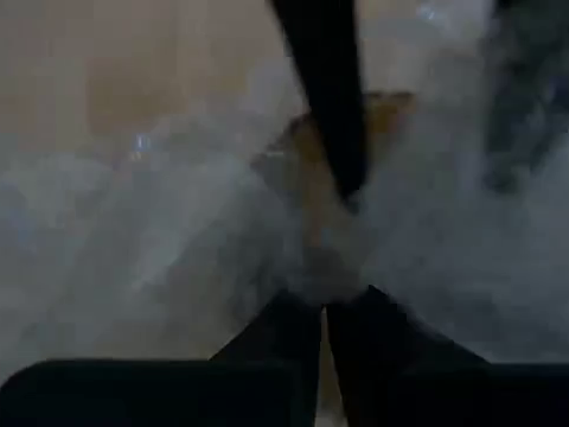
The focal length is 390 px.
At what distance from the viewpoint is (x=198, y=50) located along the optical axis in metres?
0.190

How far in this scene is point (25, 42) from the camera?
0.568ft

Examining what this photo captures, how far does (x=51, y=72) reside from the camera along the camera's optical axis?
0.572 feet

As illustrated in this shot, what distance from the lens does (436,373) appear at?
44 mm

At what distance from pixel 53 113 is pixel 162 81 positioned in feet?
0.167

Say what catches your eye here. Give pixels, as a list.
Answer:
- bubble wrap (318, 256)
- orange mug (385, 113)

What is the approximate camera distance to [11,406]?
0.113ft

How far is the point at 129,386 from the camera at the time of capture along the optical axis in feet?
0.110

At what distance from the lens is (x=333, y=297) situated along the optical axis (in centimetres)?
8.7

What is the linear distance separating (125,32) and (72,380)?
0.192 m

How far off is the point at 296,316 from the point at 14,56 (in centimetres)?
18.3

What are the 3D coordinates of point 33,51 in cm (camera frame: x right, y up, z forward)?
(-11.4, 7.4, 17.4)

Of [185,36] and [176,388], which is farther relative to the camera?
[185,36]

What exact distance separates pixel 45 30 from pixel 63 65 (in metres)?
0.019

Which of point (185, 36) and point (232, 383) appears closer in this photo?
point (232, 383)

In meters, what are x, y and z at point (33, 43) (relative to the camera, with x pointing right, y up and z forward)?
(-0.115, 0.078, 0.174)

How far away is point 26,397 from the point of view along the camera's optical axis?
0.112 feet

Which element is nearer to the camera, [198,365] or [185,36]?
[198,365]
